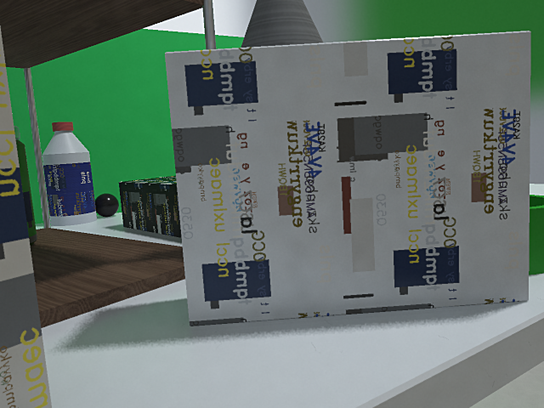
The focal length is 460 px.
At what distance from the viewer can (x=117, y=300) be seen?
33.2 cm

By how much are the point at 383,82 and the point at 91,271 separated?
0.273 metres

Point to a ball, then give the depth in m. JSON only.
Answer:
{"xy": [106, 205], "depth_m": 0.759}

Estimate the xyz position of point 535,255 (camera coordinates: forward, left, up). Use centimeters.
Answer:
(33.1, -18.9, -3.7)

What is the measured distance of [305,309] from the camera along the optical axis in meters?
0.278

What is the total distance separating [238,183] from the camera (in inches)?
10.50

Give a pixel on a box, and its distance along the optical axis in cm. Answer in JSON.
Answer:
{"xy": [353, 175], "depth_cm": 26.9}

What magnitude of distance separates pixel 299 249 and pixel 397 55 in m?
0.124

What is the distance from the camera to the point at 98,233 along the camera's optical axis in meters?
0.625

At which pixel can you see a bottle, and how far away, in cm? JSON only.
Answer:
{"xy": [68, 178], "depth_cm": 70.4}

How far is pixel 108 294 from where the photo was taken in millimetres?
326

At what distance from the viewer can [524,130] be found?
0.882ft

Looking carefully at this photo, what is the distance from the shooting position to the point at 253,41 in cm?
38.1

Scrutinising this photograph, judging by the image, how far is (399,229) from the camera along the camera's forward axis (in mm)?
274

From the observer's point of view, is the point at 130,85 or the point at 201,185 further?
the point at 130,85

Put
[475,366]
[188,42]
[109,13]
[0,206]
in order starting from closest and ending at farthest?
[0,206]
[475,366]
[109,13]
[188,42]

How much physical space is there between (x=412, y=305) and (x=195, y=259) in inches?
5.24

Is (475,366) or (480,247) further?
(480,247)

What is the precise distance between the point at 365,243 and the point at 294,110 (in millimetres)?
88

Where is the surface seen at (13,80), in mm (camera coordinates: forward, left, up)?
(838, 468, 224)
